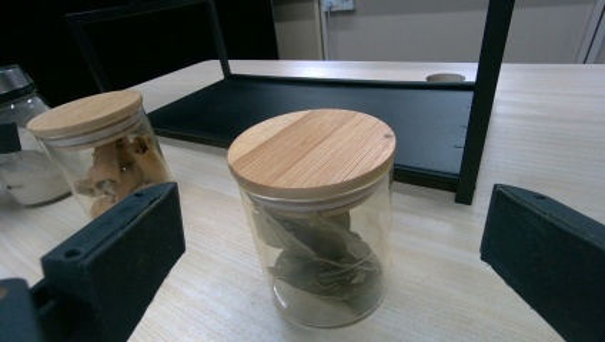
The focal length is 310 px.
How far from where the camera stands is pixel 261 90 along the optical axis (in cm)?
47.7

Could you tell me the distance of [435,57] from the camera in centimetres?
155.5

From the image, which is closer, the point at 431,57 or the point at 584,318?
the point at 584,318

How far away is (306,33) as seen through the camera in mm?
1668

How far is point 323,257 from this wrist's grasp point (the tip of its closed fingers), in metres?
0.027

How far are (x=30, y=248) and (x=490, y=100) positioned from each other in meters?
0.330

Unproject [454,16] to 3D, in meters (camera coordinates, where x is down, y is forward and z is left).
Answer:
(-0.731, 1.438, -0.716)

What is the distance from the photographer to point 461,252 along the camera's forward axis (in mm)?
179

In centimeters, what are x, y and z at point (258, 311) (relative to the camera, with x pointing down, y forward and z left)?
(7.3, 16.3, 2.2)

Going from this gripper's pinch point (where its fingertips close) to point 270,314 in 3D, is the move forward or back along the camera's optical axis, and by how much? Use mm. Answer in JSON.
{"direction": "forward", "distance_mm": 49}

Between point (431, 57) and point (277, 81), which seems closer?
point (277, 81)

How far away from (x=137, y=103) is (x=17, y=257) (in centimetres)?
14.6

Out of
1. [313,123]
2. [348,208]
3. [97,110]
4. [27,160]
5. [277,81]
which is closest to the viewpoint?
[348,208]

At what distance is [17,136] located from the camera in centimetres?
26.0

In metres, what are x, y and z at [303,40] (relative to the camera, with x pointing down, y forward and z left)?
(-0.726, 1.701, -0.010)

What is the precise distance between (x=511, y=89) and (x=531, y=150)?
0.522ft

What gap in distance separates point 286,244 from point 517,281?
75 millimetres

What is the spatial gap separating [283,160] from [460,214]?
0.145 meters

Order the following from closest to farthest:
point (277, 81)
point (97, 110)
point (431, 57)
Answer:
point (97, 110)
point (277, 81)
point (431, 57)

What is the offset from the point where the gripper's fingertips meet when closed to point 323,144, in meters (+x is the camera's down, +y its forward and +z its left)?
(-0.020, 0.015, 0.000)

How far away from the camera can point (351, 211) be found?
11.3 centimetres

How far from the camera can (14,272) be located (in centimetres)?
21.0

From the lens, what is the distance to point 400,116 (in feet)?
1.105

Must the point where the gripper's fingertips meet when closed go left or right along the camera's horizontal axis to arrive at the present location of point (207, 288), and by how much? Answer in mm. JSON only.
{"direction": "left", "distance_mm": 63}

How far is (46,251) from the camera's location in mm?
225

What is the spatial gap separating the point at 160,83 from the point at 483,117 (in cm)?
62.4

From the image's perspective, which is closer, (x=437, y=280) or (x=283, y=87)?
(x=437, y=280)
